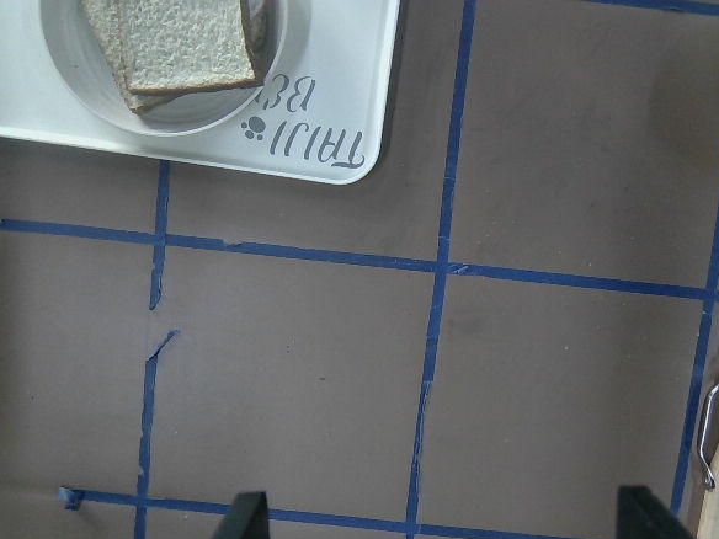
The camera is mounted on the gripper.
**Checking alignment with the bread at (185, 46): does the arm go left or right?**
left

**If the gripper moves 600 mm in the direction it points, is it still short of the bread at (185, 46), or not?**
no

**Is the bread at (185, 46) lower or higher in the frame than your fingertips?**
higher

